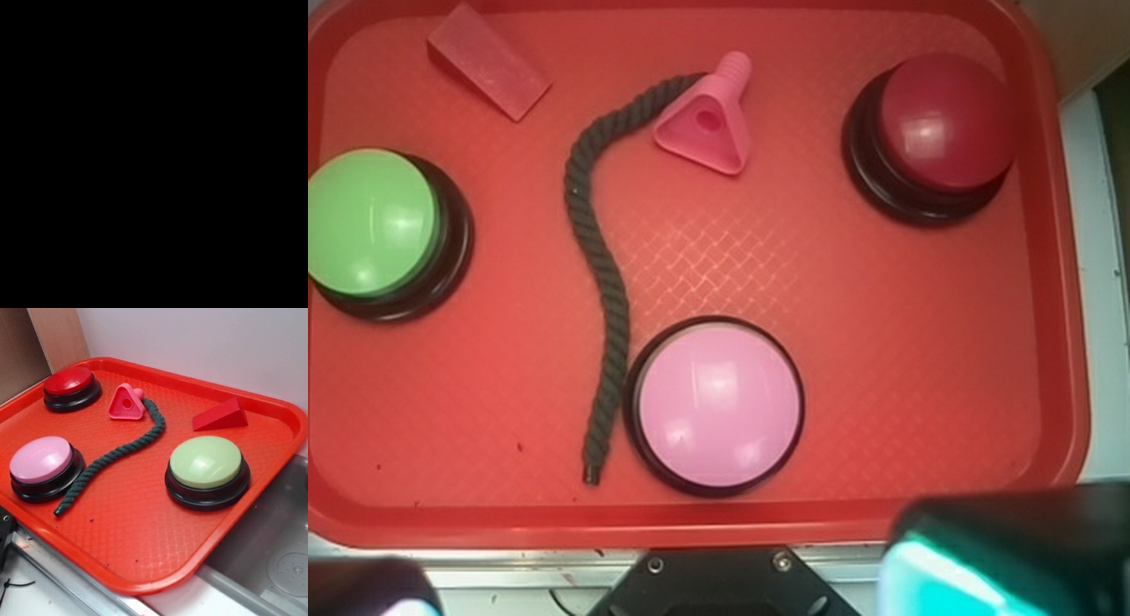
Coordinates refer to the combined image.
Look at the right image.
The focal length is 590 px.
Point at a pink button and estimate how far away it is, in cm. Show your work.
Position in the image: (720, 401)
Opposite edges: (715, 319), (715, 495)
Apparent size = 495 − 319 = 176 px
True size ≈ 7.8 cm
Distance = focal length × true size ÷ apparent size = 590 × 7.8 ÷ 176 = 26.1 cm
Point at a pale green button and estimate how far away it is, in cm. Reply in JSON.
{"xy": [366, 225], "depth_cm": 26.7}
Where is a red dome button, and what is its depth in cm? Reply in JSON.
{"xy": [943, 121], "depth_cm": 26.5}
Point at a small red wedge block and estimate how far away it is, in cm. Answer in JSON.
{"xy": [488, 62], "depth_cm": 30.4}
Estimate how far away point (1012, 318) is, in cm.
29.3
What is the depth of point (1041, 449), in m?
0.286
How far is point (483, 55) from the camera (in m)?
0.304
